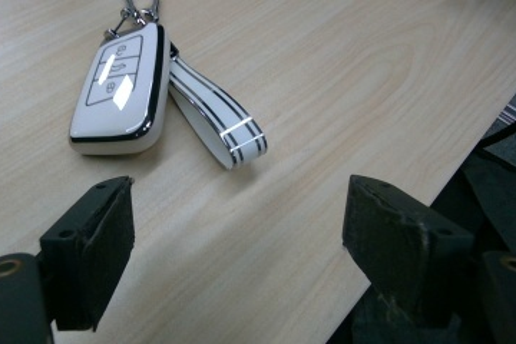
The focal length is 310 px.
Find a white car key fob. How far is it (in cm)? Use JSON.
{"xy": [119, 116], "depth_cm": 12.6}
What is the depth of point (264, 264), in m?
0.125
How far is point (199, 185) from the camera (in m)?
0.138
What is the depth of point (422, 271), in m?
0.063
